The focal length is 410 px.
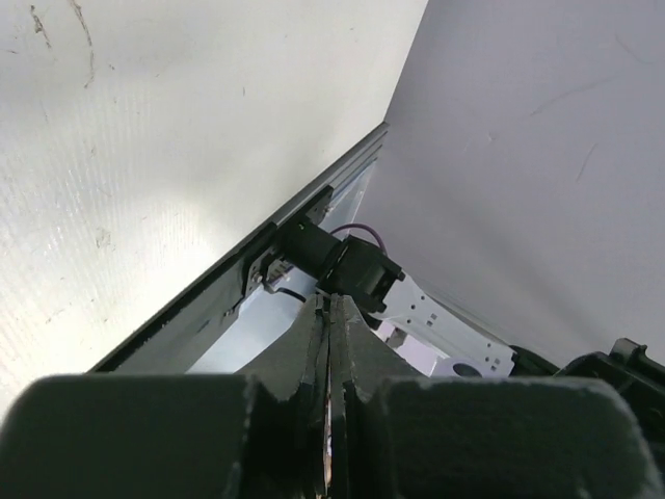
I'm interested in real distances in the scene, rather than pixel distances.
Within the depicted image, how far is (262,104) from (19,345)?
214 millimetres

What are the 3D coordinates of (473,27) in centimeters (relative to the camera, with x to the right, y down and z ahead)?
(19.5, -31.5, 56.2)

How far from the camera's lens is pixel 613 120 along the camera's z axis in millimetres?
551

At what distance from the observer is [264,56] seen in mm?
272

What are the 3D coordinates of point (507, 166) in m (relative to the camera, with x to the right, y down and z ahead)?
(0.281, -0.140, 0.654)

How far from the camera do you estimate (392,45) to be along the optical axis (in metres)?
0.493

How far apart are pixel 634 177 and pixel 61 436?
0.722m

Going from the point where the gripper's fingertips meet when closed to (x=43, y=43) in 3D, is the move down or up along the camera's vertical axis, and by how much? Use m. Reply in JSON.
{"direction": "up", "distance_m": 0.094}

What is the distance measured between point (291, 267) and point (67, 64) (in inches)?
16.08

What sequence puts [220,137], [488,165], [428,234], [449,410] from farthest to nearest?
[428,234] > [488,165] > [220,137] > [449,410]

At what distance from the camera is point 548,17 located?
1.708 feet

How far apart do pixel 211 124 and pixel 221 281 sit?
19.4 cm

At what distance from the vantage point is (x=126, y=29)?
17.1 cm

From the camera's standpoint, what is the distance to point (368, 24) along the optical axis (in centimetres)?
39.6

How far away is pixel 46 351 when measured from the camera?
230mm

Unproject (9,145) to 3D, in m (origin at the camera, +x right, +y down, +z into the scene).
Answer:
(-0.123, -0.041, 0.153)

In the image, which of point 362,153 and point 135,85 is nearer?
point 135,85

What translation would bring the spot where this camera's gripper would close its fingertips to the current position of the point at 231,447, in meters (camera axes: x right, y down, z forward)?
(-0.009, -0.001, -0.113)

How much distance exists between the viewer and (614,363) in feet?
0.724

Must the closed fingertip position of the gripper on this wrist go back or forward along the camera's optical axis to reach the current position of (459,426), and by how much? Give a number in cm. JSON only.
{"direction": "back", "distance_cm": 11.4}

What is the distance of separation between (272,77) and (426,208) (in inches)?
20.53

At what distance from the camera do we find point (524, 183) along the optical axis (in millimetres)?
657

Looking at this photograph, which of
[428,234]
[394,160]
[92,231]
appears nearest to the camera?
[92,231]

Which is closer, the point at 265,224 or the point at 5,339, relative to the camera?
the point at 5,339

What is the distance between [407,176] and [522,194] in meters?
0.196

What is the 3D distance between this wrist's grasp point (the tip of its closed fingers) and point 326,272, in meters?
0.345

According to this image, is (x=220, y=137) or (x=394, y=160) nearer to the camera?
(x=220, y=137)
